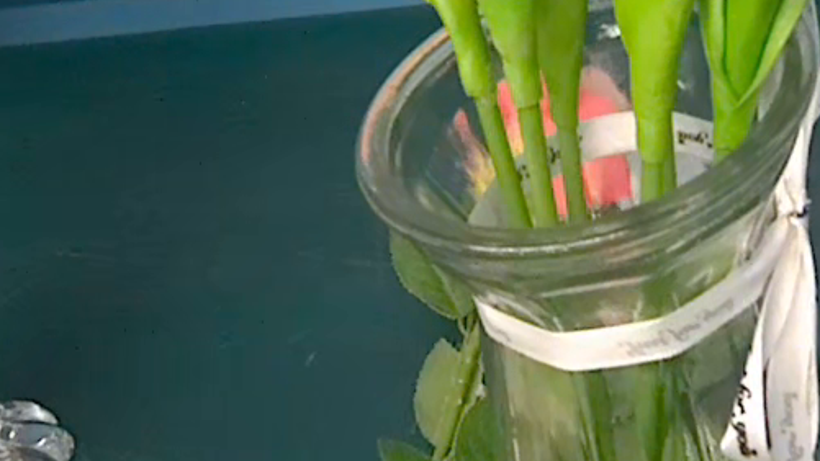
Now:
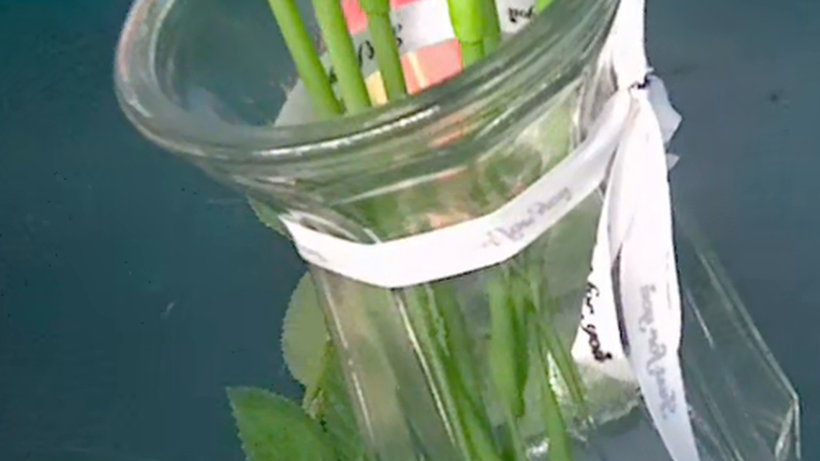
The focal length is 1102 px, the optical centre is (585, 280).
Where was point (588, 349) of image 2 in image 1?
[735, 443]
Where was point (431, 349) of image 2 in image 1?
[585, 426]
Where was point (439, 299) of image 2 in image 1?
[597, 383]
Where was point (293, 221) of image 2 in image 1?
[488, 303]
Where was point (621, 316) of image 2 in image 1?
[767, 417]
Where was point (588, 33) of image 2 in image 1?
[769, 174]
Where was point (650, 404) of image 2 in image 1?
out of view
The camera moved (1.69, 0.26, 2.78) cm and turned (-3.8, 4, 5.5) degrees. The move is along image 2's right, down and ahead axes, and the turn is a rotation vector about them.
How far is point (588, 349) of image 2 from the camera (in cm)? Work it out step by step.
Same point in image 1: (735, 443)
Lens distortion: small, but non-square pixels can throw off triangulation
Depth ≈ 21.1 cm
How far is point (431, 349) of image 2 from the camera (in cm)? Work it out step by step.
Same point in image 1: (585, 426)
Lens distortion: small, but non-square pixels can throw off triangulation
Depth ≈ 21.2 cm
